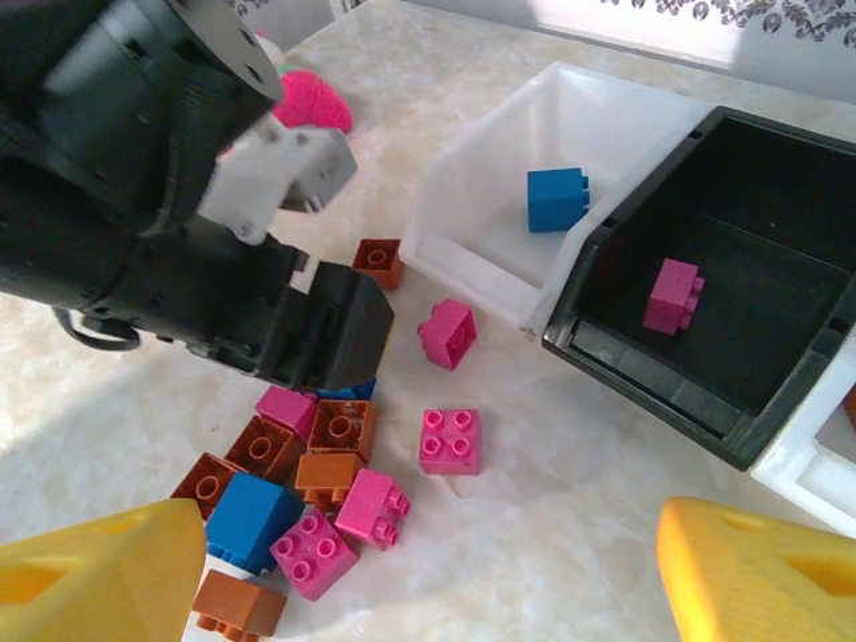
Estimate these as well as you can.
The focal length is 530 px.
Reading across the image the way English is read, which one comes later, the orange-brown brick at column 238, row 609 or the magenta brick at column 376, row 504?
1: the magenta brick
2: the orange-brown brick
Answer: 1: the magenta brick
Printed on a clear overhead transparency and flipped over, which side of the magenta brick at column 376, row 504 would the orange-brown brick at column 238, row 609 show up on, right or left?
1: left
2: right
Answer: 2: right
